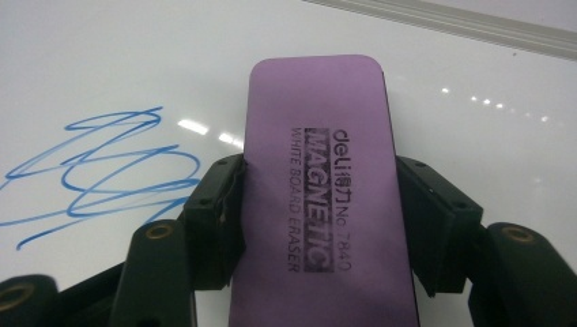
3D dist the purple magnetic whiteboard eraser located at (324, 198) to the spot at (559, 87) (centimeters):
13.6
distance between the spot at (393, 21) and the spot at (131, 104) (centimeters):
14.3
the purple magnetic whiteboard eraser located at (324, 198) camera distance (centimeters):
8.3
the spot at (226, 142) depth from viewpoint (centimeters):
13.5
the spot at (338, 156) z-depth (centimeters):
8.7
